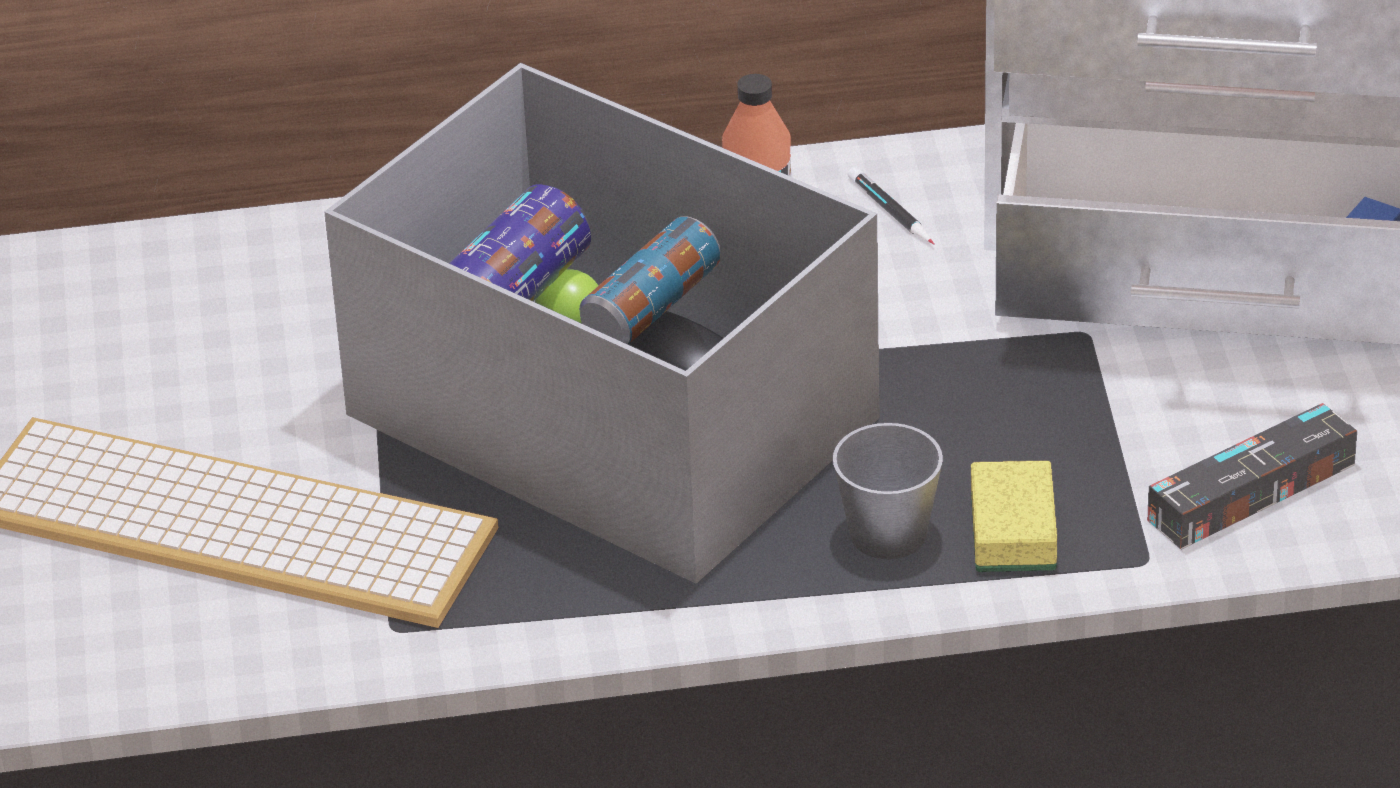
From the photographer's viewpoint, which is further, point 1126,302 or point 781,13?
point 781,13

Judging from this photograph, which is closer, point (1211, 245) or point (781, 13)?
point (1211, 245)

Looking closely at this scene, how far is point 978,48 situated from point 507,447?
0.794 m

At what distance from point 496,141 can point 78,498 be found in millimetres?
479

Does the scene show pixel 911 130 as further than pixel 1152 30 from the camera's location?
Yes

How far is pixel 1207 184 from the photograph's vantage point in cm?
397.4

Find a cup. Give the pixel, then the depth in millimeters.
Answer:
(888,487), 3696 millimeters

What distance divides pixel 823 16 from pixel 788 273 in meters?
0.513

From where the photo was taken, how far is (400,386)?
375.8cm

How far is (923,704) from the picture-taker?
4455 mm

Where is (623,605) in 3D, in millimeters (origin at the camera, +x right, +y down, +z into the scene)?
(-63, 173, 3630)

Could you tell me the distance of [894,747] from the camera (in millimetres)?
4409

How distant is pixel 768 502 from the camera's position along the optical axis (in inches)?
145.56

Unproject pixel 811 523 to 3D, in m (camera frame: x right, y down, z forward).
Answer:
(0.093, 0.108, 3.701)

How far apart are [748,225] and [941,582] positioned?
14.20 inches

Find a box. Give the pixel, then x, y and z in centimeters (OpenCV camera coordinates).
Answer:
[1251,475], at (45.7, 6.7, 367.1)

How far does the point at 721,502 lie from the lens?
3.631m

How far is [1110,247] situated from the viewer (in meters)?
3.816

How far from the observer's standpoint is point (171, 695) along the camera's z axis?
356.6cm
